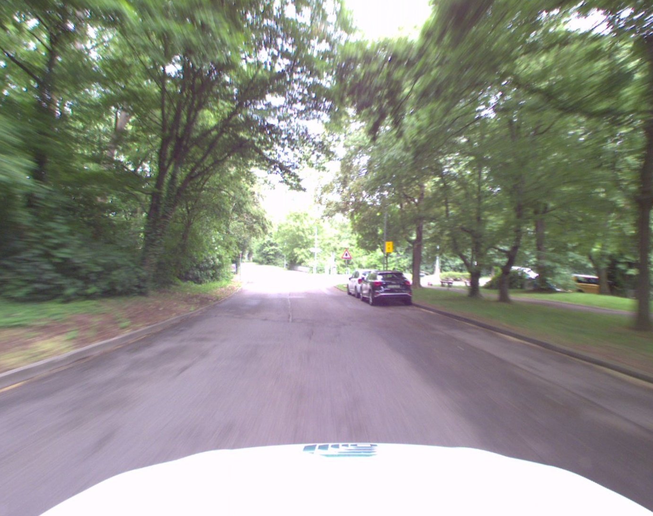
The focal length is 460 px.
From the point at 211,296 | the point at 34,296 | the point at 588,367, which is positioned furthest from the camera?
the point at 211,296

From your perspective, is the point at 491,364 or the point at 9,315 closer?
the point at 491,364

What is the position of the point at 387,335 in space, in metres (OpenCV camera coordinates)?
(1.46, 1.82, 10.89)

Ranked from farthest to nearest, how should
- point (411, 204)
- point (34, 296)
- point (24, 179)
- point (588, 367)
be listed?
point (411, 204) → point (34, 296) → point (24, 179) → point (588, 367)

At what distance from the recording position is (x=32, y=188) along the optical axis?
9407 millimetres

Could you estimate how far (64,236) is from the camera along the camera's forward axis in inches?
433

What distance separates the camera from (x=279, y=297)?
80.4ft

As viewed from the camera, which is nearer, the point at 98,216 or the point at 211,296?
the point at 98,216

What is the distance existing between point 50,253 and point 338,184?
23.5 metres

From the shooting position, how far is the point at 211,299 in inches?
883

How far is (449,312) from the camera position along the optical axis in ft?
50.0

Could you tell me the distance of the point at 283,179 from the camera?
2132 cm

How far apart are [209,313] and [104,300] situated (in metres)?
3.95

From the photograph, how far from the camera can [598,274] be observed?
34.9 m

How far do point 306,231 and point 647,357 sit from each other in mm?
68459

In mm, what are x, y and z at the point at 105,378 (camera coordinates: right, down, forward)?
(-3193, 1729, 6654)

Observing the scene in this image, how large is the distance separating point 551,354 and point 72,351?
831 cm

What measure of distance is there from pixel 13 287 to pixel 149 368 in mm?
4701

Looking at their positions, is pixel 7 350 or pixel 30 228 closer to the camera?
pixel 7 350

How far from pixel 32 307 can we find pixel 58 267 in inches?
54.4

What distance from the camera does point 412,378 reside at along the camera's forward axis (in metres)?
6.44

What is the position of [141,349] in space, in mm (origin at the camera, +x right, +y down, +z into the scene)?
(-3707, 1823, 9229)

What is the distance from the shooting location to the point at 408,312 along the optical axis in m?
16.6
